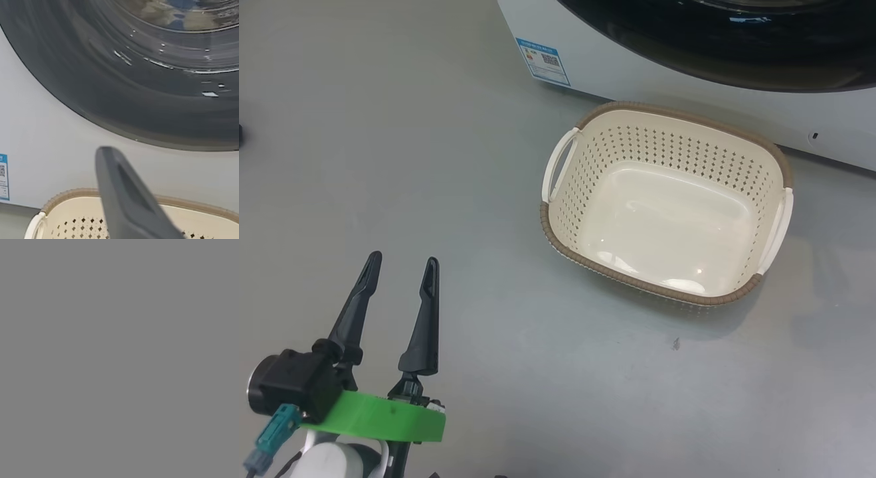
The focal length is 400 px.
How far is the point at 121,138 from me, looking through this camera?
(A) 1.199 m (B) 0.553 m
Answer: B
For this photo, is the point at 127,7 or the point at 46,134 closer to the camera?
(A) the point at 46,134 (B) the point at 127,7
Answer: B
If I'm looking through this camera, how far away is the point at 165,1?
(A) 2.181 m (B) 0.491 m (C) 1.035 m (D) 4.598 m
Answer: B
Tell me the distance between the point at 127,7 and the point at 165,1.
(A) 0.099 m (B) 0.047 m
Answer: B
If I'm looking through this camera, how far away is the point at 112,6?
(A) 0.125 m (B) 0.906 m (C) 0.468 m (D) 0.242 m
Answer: C
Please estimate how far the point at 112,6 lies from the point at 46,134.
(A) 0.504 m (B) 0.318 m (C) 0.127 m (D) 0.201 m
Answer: D
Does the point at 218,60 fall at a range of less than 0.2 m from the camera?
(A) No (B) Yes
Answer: A
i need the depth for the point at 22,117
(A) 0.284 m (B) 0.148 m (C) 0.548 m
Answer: C
